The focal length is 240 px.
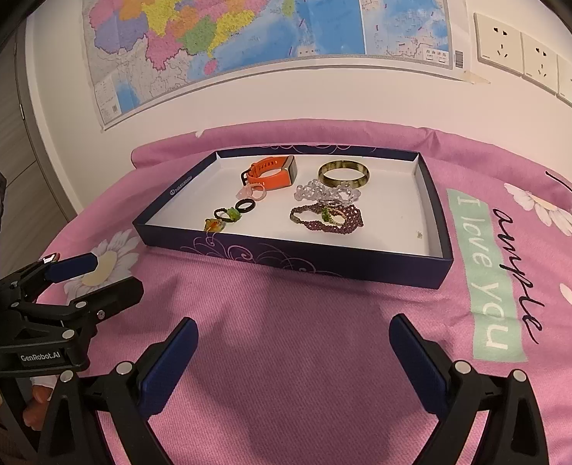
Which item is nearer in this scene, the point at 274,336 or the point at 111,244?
the point at 274,336

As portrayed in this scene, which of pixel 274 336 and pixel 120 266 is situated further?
pixel 120 266

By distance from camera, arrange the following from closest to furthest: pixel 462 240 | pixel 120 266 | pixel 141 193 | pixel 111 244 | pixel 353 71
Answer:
pixel 462 240, pixel 120 266, pixel 111 244, pixel 353 71, pixel 141 193

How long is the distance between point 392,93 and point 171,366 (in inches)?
15.76

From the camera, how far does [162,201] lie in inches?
10.27

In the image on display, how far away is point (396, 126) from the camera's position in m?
0.311

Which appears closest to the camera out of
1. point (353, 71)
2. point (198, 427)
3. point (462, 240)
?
point (198, 427)

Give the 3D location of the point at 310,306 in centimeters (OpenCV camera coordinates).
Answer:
(1.6, 4.9, 15.3)

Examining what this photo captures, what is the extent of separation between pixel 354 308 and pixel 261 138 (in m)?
0.347

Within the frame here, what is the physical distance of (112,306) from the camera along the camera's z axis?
10.7 centimetres

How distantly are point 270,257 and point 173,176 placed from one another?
0.290 m

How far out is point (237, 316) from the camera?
0.154m

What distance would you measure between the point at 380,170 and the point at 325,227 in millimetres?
133

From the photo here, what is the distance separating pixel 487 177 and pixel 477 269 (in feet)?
0.613

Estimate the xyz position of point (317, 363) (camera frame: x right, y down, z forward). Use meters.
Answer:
(0.018, 0.075, 0.121)

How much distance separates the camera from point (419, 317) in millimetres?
129

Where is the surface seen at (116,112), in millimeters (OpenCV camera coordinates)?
(-501, -367, 497)

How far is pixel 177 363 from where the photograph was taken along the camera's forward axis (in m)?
0.079

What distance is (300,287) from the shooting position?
0.543ft

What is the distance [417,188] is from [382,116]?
0.155m

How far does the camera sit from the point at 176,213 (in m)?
0.267

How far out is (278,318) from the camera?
0.489ft

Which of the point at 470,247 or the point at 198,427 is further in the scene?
the point at 470,247
